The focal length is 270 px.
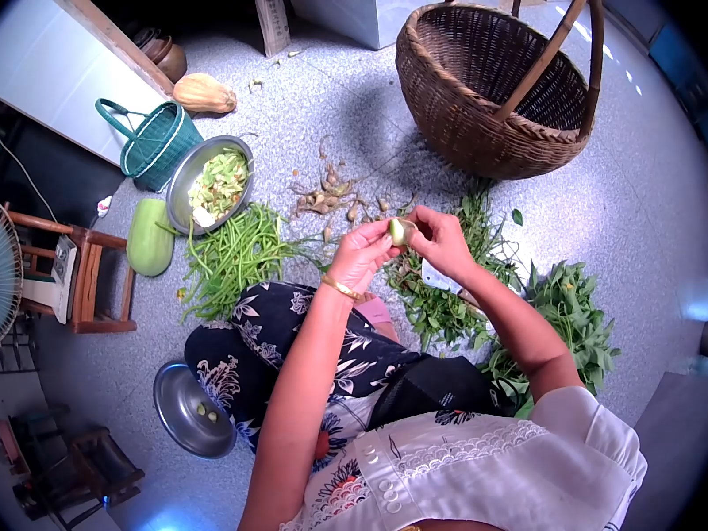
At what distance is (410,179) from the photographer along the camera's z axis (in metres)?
0.745

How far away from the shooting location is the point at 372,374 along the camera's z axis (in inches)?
14.14

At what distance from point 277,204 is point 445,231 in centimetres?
57.8

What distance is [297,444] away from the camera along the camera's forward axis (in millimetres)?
265

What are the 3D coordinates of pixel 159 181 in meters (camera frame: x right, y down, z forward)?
(-0.705, -0.315, 0.771)

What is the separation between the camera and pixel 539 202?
0.689 metres

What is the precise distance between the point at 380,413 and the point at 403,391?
0.043 m

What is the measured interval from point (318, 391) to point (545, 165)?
0.576m

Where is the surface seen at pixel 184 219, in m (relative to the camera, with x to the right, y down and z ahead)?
(-0.557, -0.156, 0.759)

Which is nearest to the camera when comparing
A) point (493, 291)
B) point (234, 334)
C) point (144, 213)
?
point (493, 291)

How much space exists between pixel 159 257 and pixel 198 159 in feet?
1.146

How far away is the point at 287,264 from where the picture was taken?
0.745m

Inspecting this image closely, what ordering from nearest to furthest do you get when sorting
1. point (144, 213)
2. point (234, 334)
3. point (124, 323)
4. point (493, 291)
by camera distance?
point (493, 291), point (234, 334), point (144, 213), point (124, 323)

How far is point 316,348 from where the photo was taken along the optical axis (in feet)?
1.058

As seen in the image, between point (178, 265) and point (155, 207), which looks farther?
point (178, 265)

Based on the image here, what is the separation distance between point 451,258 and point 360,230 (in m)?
0.128

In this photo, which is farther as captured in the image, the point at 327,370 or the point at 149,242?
the point at 149,242

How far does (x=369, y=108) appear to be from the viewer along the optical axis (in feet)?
2.561

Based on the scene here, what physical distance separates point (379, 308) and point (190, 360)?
17.90 inches

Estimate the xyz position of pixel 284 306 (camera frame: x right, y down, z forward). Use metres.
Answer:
(-0.097, 0.058, 0.372)

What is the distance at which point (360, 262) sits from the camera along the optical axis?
1.143 ft

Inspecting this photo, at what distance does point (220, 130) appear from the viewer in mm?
828

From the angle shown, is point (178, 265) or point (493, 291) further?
point (178, 265)
